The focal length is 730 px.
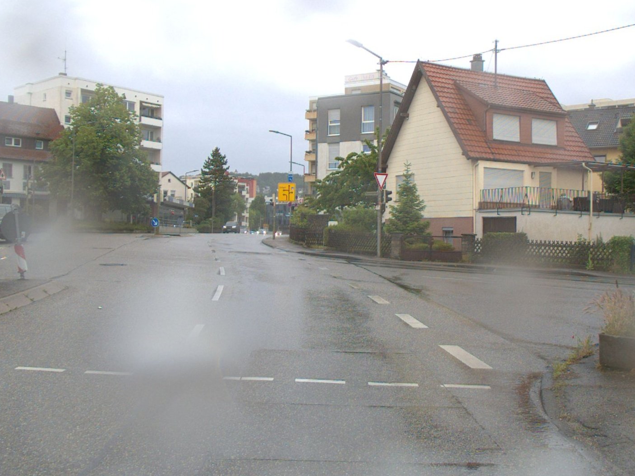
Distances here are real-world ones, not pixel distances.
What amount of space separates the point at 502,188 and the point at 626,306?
86.2 ft

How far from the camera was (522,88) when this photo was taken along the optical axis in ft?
124

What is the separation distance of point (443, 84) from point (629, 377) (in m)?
29.4

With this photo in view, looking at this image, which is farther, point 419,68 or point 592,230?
point 419,68

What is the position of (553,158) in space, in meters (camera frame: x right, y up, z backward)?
(11.37, 3.66, -34.69)

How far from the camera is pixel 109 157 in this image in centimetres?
7109

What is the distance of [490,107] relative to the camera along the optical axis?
33456 millimetres

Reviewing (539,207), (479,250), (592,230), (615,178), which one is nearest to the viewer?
(479,250)

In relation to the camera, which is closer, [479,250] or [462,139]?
[479,250]

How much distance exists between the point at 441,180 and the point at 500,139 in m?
3.32

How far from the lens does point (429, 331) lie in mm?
10463

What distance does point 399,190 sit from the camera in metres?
38.0

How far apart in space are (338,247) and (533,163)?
989 cm

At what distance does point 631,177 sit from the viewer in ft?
130

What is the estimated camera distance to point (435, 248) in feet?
103

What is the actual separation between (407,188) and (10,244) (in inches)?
815

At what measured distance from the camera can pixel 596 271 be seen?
24.0 metres

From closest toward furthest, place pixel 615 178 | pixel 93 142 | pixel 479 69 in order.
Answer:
pixel 479 69, pixel 615 178, pixel 93 142

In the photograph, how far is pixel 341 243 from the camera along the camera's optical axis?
34.6m

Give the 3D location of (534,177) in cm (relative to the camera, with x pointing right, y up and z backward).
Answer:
(1020, 269, -3394)

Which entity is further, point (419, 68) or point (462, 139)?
point (419, 68)

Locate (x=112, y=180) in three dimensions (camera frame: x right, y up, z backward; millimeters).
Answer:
(-20066, 5359, -72059)

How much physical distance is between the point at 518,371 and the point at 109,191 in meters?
71.9
